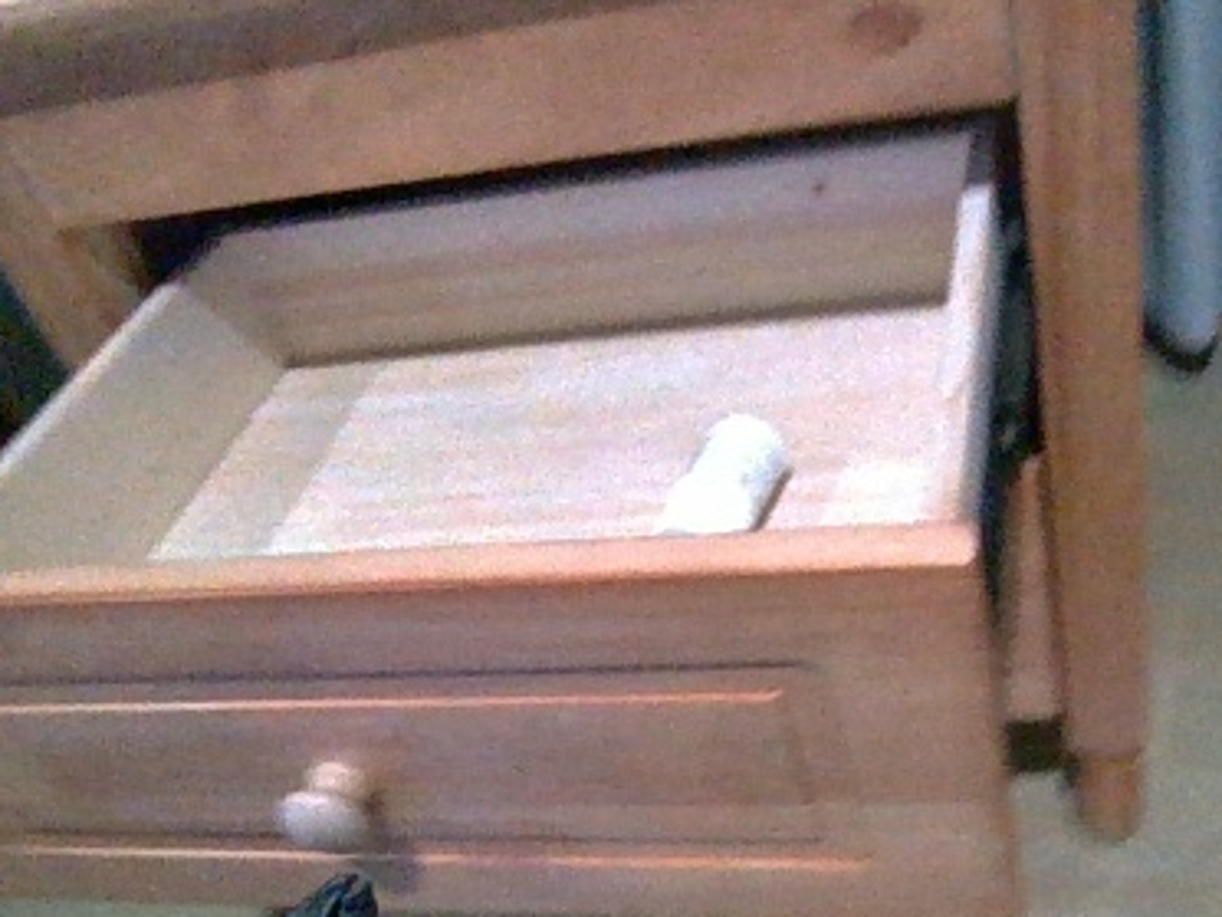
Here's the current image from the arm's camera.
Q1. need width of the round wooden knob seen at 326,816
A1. roughly 2.4 centimeters

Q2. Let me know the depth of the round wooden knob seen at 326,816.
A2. 35.5 centimeters or so.

